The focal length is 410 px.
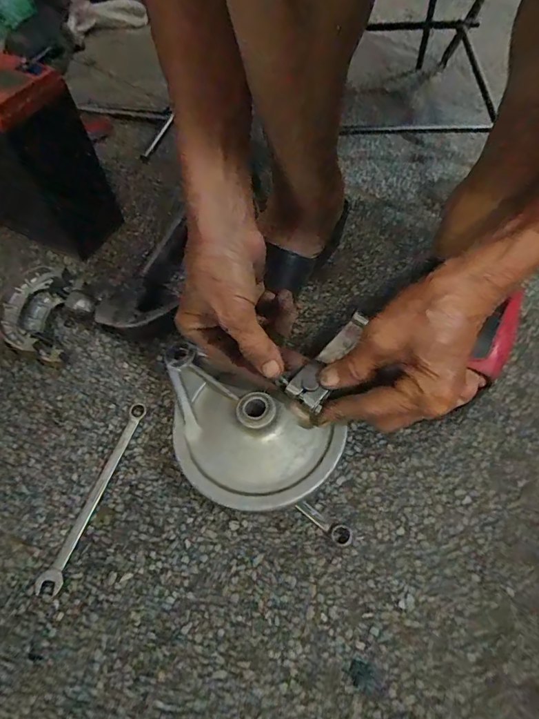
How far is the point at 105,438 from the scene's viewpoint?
360mm

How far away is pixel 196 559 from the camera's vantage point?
308 millimetres

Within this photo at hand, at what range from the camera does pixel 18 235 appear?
492 mm

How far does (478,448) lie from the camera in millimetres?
338

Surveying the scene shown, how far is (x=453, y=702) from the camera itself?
10.21 inches

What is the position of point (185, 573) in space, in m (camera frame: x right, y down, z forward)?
(-0.063, 0.159, 0.304)

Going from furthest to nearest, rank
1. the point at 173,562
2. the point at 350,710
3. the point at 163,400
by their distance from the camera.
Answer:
1. the point at 163,400
2. the point at 173,562
3. the point at 350,710

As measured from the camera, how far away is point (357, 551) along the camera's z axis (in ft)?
0.989

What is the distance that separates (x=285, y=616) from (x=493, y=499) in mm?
180

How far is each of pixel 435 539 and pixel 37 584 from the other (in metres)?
0.298

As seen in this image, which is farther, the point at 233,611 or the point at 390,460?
the point at 390,460

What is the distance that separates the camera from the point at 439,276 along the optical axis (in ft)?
0.781

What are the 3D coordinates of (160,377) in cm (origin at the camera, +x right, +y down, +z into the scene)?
(-10.3, 1.7, 38.6)

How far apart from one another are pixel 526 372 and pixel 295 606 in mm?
283

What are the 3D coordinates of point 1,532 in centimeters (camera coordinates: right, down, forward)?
(-21.3, 13.8, 32.5)

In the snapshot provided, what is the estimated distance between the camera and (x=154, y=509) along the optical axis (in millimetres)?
326

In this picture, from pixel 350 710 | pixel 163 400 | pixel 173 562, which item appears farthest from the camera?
pixel 163 400

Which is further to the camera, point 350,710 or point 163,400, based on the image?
point 163,400

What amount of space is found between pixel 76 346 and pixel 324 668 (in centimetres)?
34.8

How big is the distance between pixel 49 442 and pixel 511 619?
15.08 inches

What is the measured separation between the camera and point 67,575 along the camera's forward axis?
0.305 m

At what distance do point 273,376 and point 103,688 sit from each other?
23.7cm
